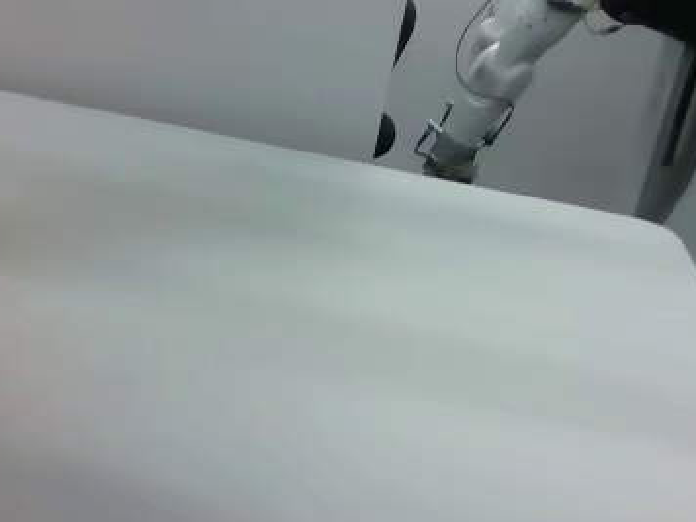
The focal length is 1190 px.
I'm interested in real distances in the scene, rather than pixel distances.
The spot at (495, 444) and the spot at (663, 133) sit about 1.679 m from each other.
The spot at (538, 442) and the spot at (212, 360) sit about 0.130 m from each other.
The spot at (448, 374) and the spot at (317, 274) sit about 0.107 m from each other.
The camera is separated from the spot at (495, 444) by 0.457 m.
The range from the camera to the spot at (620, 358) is 0.561 m.
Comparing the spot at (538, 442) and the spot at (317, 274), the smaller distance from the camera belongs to the spot at (538, 442).
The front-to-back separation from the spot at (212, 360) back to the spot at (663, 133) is 1.572 m.
